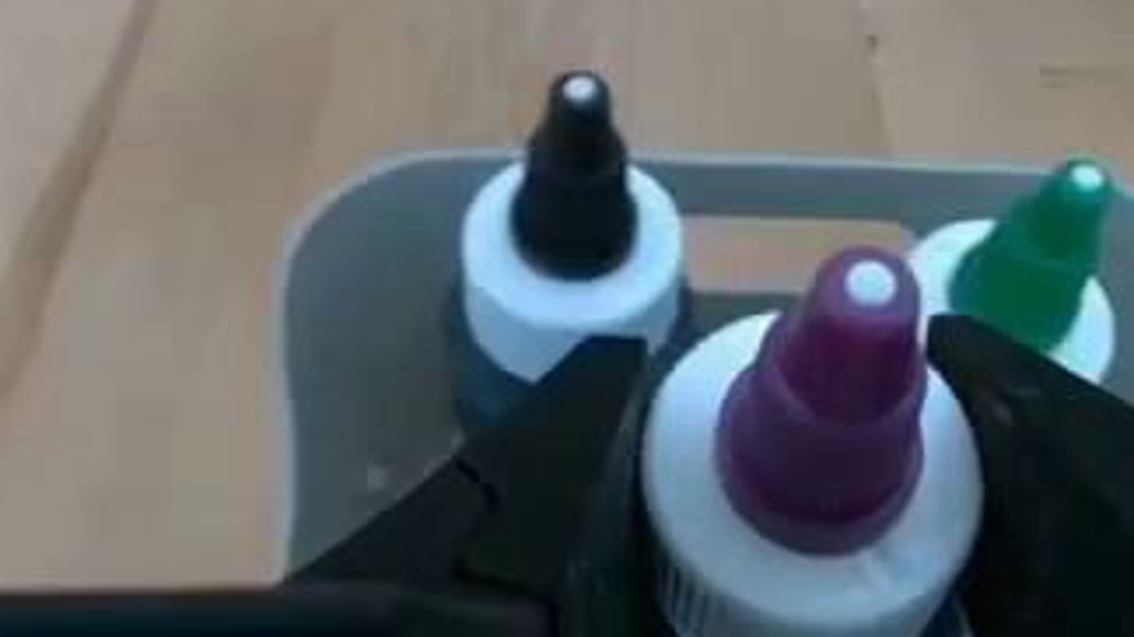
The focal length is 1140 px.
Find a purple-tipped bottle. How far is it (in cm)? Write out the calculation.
Location: (820, 449)
Opposite edges: (732, 388), (920, 409)
Apparent size = sqrt((920 - 732)^2 + (409 - 388)^2) = 189 px
True size ≈ 1.3 cm
Depth = focal length * true size / apparent size = 1140 * 1.3 / 189 = 7.8 cm
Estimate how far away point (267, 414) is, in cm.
22.3
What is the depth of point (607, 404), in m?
0.085
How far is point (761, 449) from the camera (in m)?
0.078
